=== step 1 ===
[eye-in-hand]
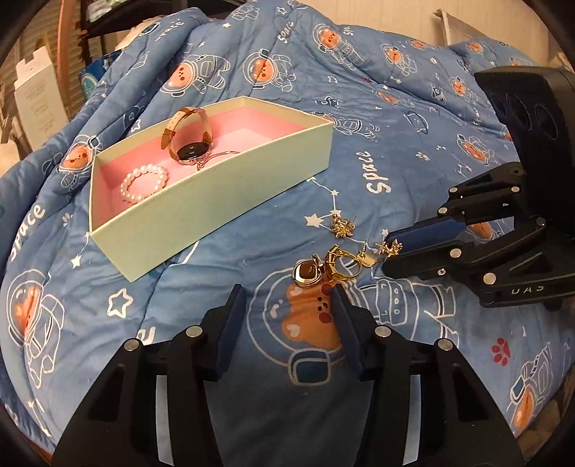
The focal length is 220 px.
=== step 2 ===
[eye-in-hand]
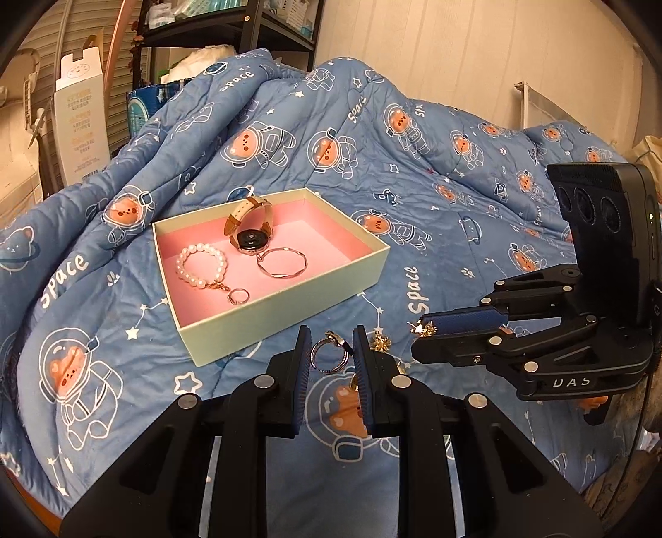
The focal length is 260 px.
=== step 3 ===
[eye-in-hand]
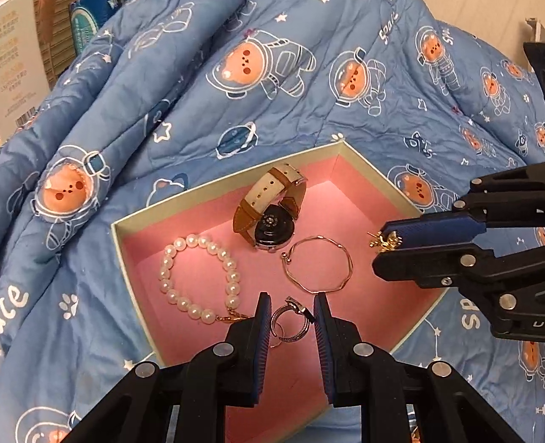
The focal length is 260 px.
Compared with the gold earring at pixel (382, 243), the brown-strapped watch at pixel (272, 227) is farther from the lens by 0.068 metres.
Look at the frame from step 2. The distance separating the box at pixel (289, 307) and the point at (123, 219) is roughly 0.231 metres.
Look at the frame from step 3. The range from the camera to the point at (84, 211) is 0.168 metres.
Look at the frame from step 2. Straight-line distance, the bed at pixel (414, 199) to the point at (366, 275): 0.286 metres.
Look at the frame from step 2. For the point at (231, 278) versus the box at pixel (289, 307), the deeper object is the point at (231, 278).
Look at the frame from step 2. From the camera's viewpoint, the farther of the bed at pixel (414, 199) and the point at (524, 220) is the point at (524, 220).
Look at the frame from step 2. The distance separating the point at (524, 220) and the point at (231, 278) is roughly 0.720 metres.
